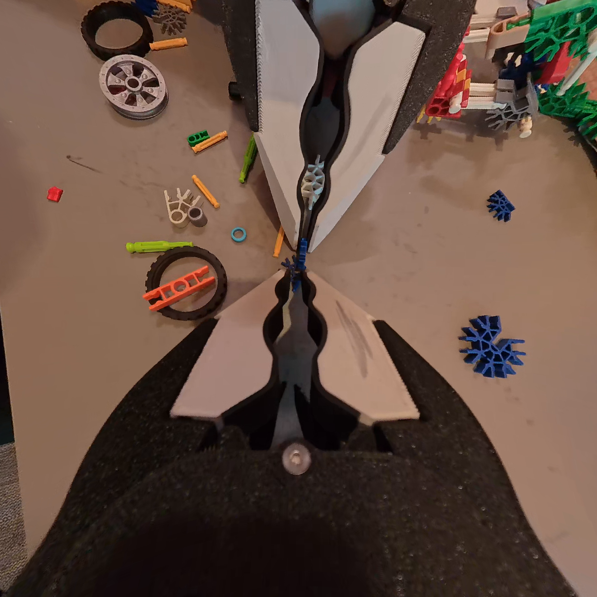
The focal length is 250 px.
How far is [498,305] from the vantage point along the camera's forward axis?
0.163 m

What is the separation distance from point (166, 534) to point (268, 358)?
0.146 feet

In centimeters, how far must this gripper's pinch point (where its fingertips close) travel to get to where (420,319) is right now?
8.2

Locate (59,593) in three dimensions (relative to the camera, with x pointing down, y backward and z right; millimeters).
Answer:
(43, -36, -34)

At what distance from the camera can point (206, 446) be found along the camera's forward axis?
5.8cm

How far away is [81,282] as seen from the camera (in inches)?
5.80

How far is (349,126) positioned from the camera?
0.112m

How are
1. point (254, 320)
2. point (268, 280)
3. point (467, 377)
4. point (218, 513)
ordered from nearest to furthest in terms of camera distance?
point (218, 513), point (254, 320), point (268, 280), point (467, 377)

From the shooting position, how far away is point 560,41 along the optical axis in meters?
0.120

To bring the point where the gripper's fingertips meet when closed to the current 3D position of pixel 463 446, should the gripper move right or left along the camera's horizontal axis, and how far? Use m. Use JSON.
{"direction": "right", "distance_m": 0.037}

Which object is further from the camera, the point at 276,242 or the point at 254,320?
the point at 276,242

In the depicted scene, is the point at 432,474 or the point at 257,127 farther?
the point at 257,127

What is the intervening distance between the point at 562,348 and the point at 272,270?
0.192 m

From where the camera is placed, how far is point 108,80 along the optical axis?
161 millimetres

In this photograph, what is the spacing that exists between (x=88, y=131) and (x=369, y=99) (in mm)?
180

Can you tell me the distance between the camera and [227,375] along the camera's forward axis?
0.242 ft

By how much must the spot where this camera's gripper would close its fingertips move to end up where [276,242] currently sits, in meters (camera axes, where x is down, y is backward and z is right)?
(-0.020, -0.005, -0.014)

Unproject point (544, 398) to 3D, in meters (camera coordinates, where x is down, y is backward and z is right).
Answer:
(0.061, -0.154, 0.152)

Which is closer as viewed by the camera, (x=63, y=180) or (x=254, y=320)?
(x=254, y=320)

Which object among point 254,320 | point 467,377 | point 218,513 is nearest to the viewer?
point 218,513

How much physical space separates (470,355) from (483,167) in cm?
13.6

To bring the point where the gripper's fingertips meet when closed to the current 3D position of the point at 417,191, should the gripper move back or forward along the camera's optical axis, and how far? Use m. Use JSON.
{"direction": "forward", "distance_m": 0.021}

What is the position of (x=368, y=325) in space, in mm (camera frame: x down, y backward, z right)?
(10, -93, 26)

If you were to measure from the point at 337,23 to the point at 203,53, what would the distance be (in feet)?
0.419

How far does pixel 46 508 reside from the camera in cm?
12.6

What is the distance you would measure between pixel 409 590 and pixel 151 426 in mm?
58

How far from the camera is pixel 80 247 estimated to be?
0.151 m
